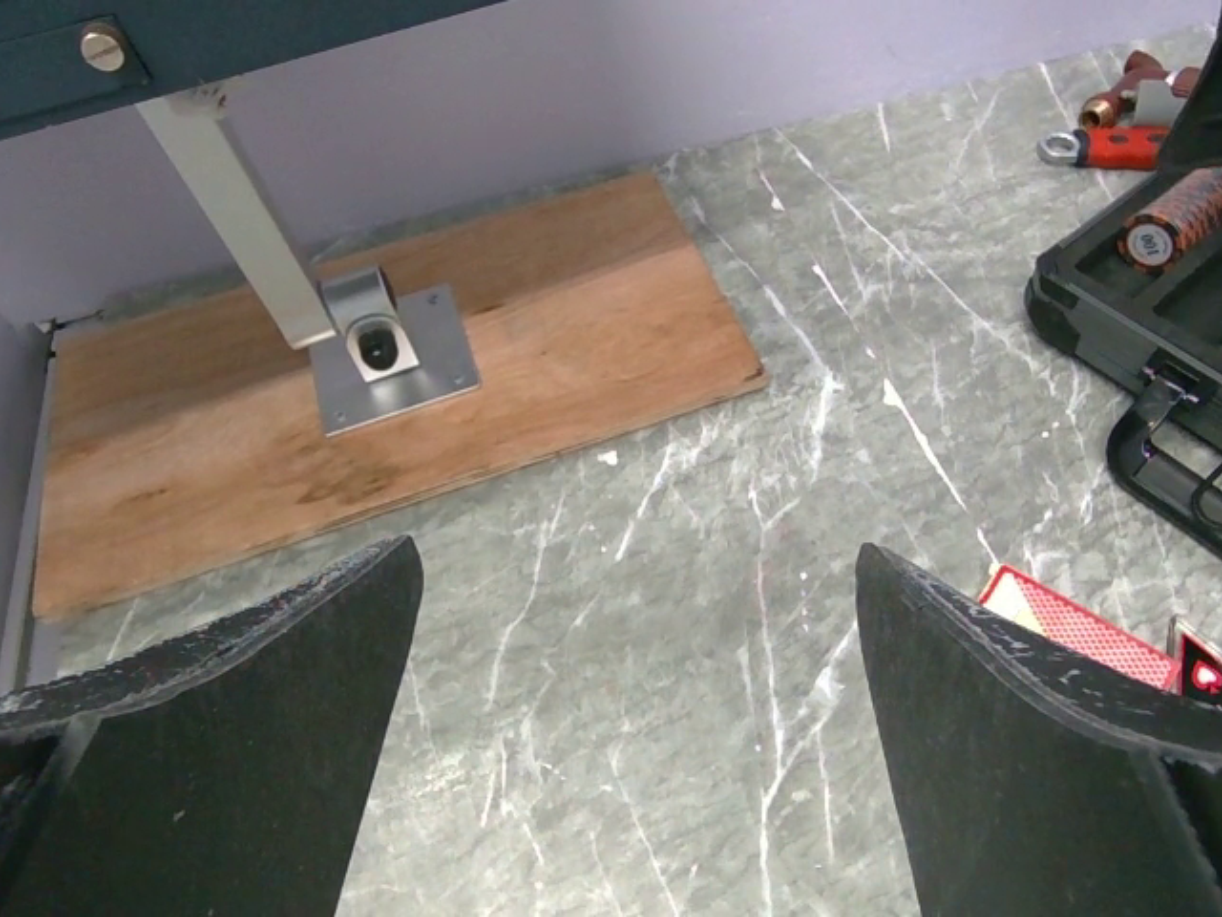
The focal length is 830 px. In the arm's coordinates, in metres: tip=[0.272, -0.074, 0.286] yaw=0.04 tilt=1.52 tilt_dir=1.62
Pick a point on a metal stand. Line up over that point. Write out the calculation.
Metal stand: pixel (392, 358)
Spot straight below the gripper: (692, 862)
Offset right in the picture ~ -0.179 m
Offset up in the picture ~ 0.270 m
Picture right, in the arm's axes = (cos(yaw), sin(yaw)) = (cos(0.04), sin(0.04)) = (0.999, 0.040)
Picture up, in the arm's axes = (-sin(yaw), cos(yaw)) = (-0.040, 0.999)
Move = offset right * picture right + offset up * picture up = -0.179 * (0.999, 0.040) + 0.270 * (-0.040, 0.999) = (-0.190, 0.263) m
New position = tip + move = (0.272, -0.074) + (-0.190, 0.263) = (0.082, 0.189) m
Distance to move = sqrt((-0.190)**2 + 0.263**2) = 0.324 m
Lined up to begin with (within 0.02 m)? 0.324 >= 0.02, so no
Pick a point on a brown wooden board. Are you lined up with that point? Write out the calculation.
Brown wooden board: pixel (201, 476)
Spot straight below the gripper: (692, 862)
Offset right in the picture ~ -0.296 m
Offset up in the picture ~ 0.209 m
Picture right, in the arm's axes = (cos(yaw), sin(yaw)) = (cos(0.04), sin(0.04)) = (0.999, 0.040)
Picture up, in the arm's axes = (-sin(yaw), cos(yaw)) = (-0.040, 0.999)
Move = offset right * picture right + offset up * picture up = -0.296 * (0.999, 0.040) + 0.209 * (-0.040, 0.999) = (-0.304, 0.197) m
New position = tip + move = (0.272, -0.074) + (-0.304, 0.197) = (-0.032, 0.123) m
Distance to move = sqrt((-0.304)**2 + 0.197**2) = 0.362 m
Lined up (within 0.02 m)? 0.362 >= 0.02, so no
